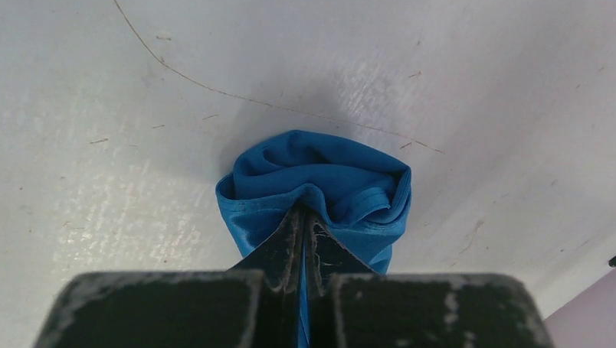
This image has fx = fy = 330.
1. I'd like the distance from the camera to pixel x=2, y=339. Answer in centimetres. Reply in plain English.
14.0 centimetres.
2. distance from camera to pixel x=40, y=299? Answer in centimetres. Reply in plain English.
13.4 centimetres from the camera.
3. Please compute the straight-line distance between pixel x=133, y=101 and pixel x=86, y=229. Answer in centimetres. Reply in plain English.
Around 5.7 centimetres.
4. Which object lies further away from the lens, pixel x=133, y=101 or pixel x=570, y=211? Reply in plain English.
That would be pixel x=570, y=211.
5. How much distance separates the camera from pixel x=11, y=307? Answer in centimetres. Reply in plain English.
Depth: 13.1 centimetres.
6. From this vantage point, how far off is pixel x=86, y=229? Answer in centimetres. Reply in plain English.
Approximately 12.1 centimetres.
